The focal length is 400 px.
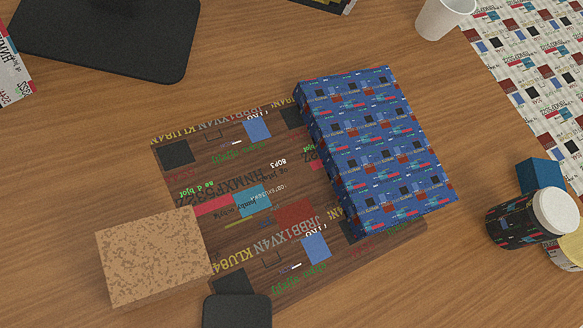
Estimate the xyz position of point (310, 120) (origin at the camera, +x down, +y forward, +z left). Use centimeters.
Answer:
(-6.1, 55.9, -2.7)

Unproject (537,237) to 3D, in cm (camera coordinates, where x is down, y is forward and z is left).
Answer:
(9.7, 52.5, -32.4)

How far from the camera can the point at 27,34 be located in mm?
502

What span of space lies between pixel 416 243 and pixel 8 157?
20.25 inches

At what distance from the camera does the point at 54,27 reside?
0.515 meters

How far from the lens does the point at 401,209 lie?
52.6 centimetres

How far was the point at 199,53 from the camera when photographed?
574 mm

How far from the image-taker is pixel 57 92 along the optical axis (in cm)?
49.3

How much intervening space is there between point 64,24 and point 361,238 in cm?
48.0

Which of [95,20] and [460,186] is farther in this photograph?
[460,186]

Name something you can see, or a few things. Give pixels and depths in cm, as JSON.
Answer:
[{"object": "box", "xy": [153, 258], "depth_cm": 37.6}, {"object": "cup", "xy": [442, 17], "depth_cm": 66.7}, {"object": "block", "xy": [539, 174], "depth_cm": 61.9}, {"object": "jar", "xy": [532, 218], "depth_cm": 51.5}]

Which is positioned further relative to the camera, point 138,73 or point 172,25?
point 172,25

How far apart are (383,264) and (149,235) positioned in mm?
300

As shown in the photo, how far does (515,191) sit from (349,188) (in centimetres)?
30.8

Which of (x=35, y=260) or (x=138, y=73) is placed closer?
(x=35, y=260)

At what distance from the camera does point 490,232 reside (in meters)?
0.580

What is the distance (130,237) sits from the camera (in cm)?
37.7

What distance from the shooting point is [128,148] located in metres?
0.490
